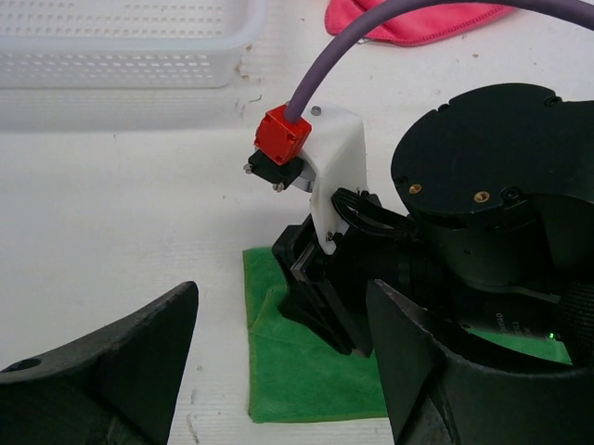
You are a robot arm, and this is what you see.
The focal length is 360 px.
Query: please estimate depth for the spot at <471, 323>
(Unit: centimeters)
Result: about 17.0 cm
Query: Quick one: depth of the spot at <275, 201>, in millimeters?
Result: about 346 mm
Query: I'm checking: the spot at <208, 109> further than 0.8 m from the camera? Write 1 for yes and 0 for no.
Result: 0
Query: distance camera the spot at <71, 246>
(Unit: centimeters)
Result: about 32.0 cm
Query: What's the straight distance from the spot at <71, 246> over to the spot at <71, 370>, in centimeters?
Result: about 30.3 cm
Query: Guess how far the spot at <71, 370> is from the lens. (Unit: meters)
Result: about 0.066 m
